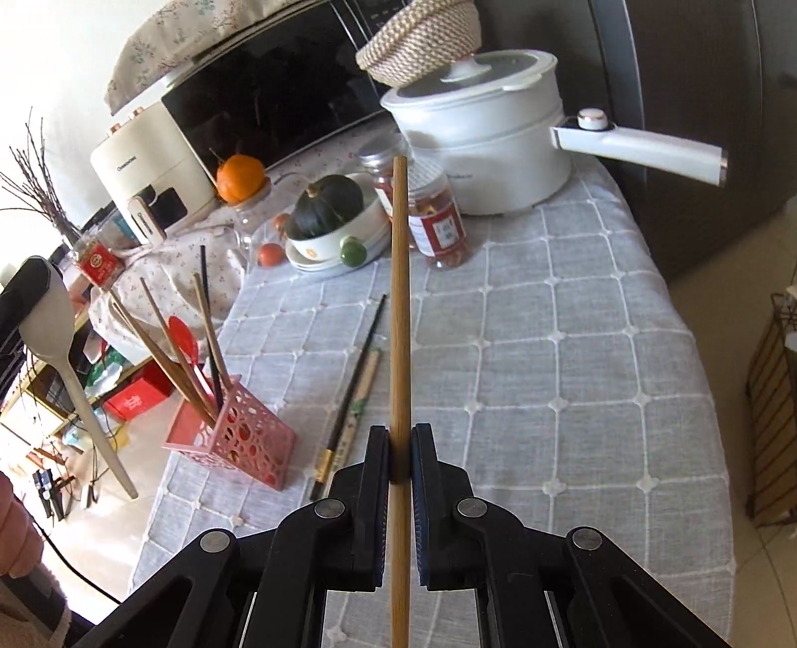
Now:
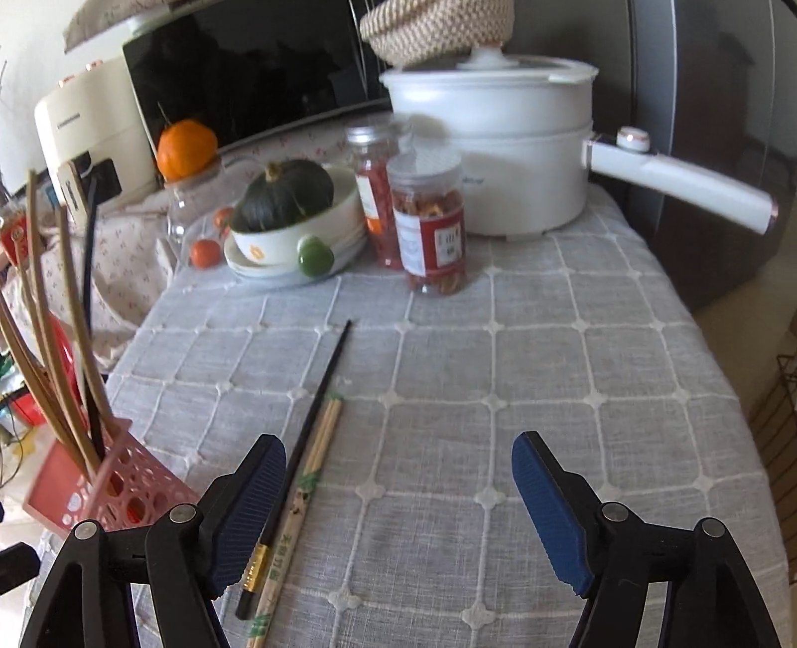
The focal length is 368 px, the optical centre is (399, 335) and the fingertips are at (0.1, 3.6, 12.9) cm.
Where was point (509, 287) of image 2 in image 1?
[500, 256]
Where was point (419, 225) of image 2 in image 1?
[421, 222]
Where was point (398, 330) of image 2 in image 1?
[418, 298]
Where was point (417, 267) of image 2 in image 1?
[427, 251]
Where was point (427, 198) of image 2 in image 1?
[423, 202]
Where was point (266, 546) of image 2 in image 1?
[331, 450]
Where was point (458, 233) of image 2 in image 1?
[451, 222]
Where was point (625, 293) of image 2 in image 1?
[594, 251]
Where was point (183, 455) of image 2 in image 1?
[272, 403]
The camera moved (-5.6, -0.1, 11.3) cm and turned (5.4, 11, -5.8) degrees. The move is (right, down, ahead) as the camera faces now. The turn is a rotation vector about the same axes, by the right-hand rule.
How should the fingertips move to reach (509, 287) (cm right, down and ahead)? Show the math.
In image 1: (500, 256)
Lens distortion: small
With the camera's turn undone = (500, 256) rotated by (-5.4, -11, 5.8) degrees = (431, 300)
Parallax in x = 431 - 509 = -78 px
Pixels from centre = 431 - 399 = 32 px
Depth = (focal length · move right - pixels from centre · move ahead) / parallax = (368 · (-5.6) - 32 · 11.3) / (-78) = (-2060.8 - 361.6) / (-78) = -2422.4 / (-78) = 31.1 cm
Right of the camera ≈ 9.6 cm
Down from the camera ≈ -4.2 cm
From the fingertips = (right, down, depth) - fingertips = (9.6, -4.2, 31.1) - (0.1, 3.6, 12.9) = (9.5, -7.8, 18.2) cm
Between the fingers? no
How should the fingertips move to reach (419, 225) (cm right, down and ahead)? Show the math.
In image 1: (421, 222)
Lens distortion: small
With the camera's turn undone = (421, 222) rotated by (-5.4, -11, 5.8) degrees = (360, 258)
Parallax in x = 360 - 419 = -59 px
Pixels from centre = 360 - 399 = -39 px
Depth = (focal length · move right - pixels from centre · move ahead) / parallax = (368 · (-5.6) - (-39) · 11.3) / (-59) = (-2060.8 - (-440.7)) / (-59) = -1620.1 / (-59) = 27.5 cm
Right of the camera ≈ 1.5 cm
Down from the camera ≈ -8.5 cm
From the fingertips = (right, down, depth) - fingertips = (1.5, -8.5, 27.5) - (0.1, 3.6, 12.9) = (1.4, -12.1, 14.6) cm
Between the fingers? no
